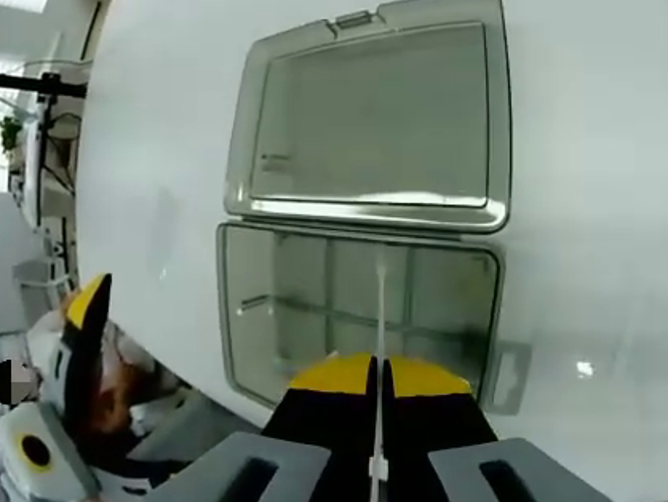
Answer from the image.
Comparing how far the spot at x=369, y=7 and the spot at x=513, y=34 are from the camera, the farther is the spot at x=369, y=7.
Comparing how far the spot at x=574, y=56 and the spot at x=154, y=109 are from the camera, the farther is the spot at x=154, y=109.
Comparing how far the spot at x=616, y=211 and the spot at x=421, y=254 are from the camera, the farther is the spot at x=421, y=254.
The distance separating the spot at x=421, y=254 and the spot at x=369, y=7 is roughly 15.9 cm.
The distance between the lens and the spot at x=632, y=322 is 11.8 cm.
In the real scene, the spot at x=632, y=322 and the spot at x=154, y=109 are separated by 46.3 cm, point to point.
